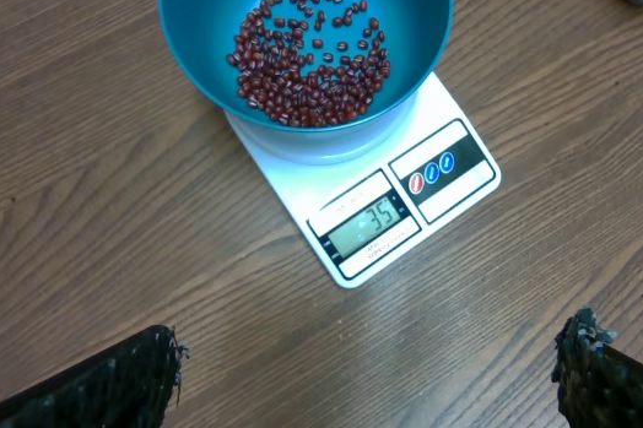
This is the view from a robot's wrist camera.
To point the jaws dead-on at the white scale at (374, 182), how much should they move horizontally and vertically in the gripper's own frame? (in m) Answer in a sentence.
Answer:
The in-plane displacement from the gripper axis to the white scale at (374, 182) amounts to 0.002 m right and 0.040 m down.
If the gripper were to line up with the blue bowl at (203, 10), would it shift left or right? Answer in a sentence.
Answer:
For alignment with the blue bowl at (203, 10), the direction of travel is left.
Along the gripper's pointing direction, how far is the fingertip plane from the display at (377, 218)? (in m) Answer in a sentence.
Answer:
Moving straight along its axis, the tool tip reaches the level of the display at (377, 218) after 0.189 m.
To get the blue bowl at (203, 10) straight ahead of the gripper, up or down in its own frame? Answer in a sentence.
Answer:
In the gripper frame, the vertical direction toward the blue bowl at (203, 10) is up.
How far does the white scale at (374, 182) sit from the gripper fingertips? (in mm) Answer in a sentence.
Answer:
The Euclidean distance from the gripper fingertips to the white scale at (374, 182) is 206 mm.
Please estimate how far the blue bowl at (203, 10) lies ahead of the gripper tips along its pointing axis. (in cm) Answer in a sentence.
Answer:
Only counting the approach direction, the blue bowl at (203, 10) is forward of the fingertip plane by 21.1 cm.
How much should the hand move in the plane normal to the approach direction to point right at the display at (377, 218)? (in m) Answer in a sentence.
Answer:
The in-plane displacement from the gripper axis to the display at (377, 218) amounts to 0.004 m right and 0.064 m down.
